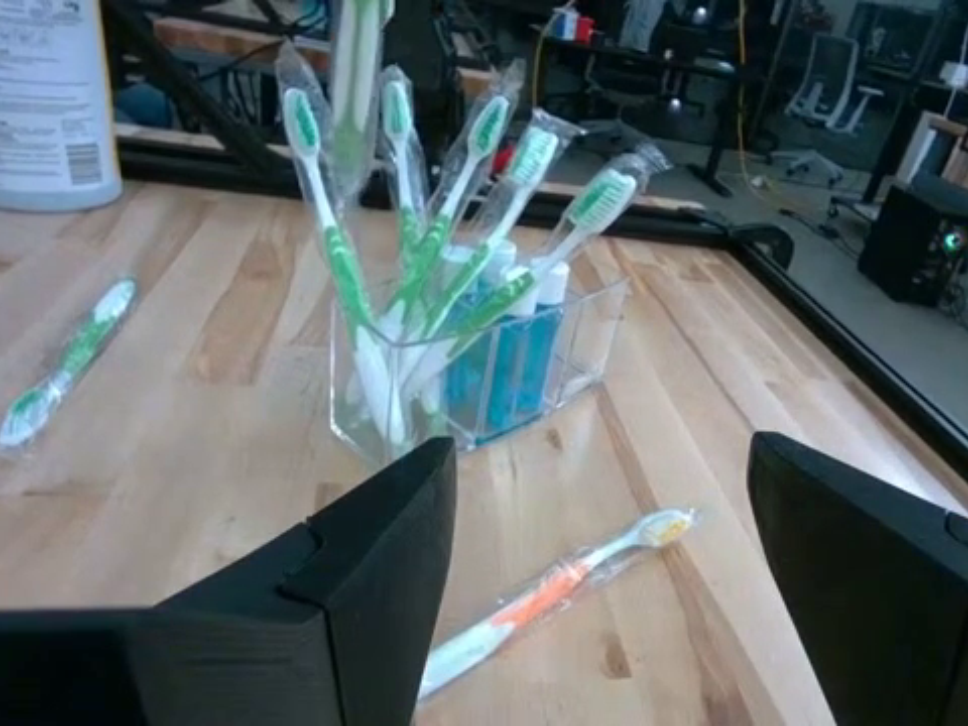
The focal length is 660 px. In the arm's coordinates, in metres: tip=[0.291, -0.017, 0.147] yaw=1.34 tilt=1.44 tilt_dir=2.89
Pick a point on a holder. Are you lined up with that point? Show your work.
Holder: pixel (531, 361)
Spot straight below the gripper: below the picture
Error right in the picture ≈ -0.007 m
Error up in the picture ≈ 0.230 m
Picture right, in the arm's axes = (cos(yaw), sin(yaw)) = (cos(1.34), sin(1.34)) = (0.229, 0.973)
Picture up, in the arm's axes = (-sin(yaw), cos(yaw)) = (-0.973, 0.229)
Move = error right × picture right + error up × picture up = -0.007 × (0.229, 0.973) + 0.230 × (-0.973, 0.229) = (-0.225, 0.046) m
Target = tip + move = (0.291, -0.017) + (-0.225, 0.046) = (0.066, 0.029) m
Length of the move = √((-0.225)² + 0.046²) = 0.230 m
Lined up (within 0.02 m)? 0.230 ≥ 0.02, so no
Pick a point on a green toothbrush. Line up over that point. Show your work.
Green toothbrush: pixel (29, 412)
Spot straight below the gripper: below the picture
Error right in the picture ≈ -0.247 m
Error up in the picture ≈ 0.178 m
Picture right, in the arm's axes = (cos(yaw), sin(yaw)) = (cos(1.34), sin(1.34)) = (0.229, 0.973)
Picture up, in the arm's axes = (-sin(yaw), cos(yaw)) = (-0.973, 0.229)
Move = error right × picture right + error up × picture up = -0.247 × (0.229, 0.973) + 0.178 × (-0.973, 0.229) = (-0.230, -0.200) m
Target = tip + move = (0.291, -0.017) + (-0.230, -0.200) = (0.061, -0.217) m
Length of the move = √((-0.230)² + (-0.200)²) = 0.305 m
Lined up before the move (within 0.02 m)? 0.305 ≥ 0.02, so no
